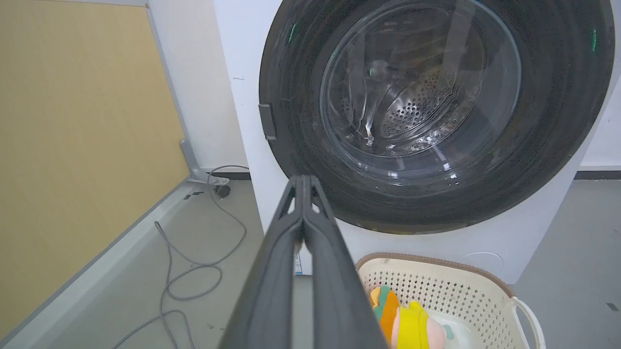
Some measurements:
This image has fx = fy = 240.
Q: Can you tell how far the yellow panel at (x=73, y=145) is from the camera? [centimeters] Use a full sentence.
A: The yellow panel at (x=73, y=145) appears at a camera distance of 64.1 centimeters.
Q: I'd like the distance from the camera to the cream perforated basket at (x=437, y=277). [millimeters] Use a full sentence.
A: From the lens, the cream perforated basket at (x=437, y=277) is about 508 millimeters away.
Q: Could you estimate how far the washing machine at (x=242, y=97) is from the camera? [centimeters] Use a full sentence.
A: Seen from the camera, the washing machine at (x=242, y=97) lies at a depth of 41.6 centimeters.
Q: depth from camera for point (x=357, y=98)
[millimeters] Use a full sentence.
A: From the lens, point (x=357, y=98) is about 434 millimeters away.
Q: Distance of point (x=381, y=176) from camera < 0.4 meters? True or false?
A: false
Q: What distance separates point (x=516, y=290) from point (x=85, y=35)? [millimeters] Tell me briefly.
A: Straight-line distance, point (x=516, y=290) to point (x=85, y=35): 1353 millimeters.
